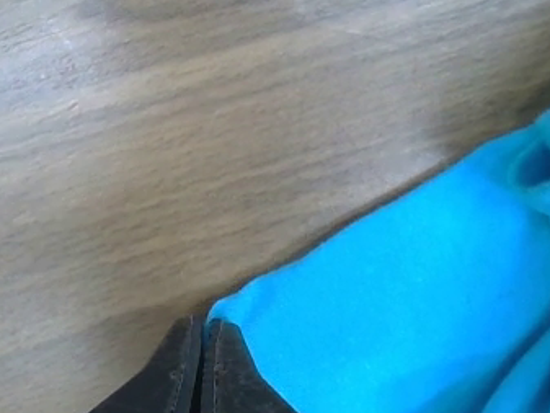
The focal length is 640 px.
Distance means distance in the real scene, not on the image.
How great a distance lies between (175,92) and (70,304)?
55mm

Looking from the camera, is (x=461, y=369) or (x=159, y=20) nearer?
(x=159, y=20)

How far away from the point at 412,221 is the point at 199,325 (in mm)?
55

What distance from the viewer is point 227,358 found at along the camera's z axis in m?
0.11

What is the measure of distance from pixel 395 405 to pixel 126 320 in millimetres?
71

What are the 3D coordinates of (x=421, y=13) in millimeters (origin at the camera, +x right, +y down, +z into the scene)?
(31, -41, 143)

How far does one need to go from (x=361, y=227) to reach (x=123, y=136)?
5.8 centimetres

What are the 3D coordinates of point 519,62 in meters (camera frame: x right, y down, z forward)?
(0.054, -0.032, 0.149)

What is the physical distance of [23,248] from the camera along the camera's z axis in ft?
0.47

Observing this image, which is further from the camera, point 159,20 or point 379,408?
point 379,408

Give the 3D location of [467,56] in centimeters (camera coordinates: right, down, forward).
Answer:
(4.2, -3.3, 14.7)

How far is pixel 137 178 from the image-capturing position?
142 millimetres

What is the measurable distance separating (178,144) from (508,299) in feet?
0.28

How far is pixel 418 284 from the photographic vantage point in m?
0.15

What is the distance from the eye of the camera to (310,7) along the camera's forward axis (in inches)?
5.46

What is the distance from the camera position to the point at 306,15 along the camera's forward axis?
13.9cm

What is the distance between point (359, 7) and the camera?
140mm

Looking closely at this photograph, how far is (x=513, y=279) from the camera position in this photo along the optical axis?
15.4 cm

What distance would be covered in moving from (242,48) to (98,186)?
4.4 cm

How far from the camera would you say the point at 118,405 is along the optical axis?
89mm
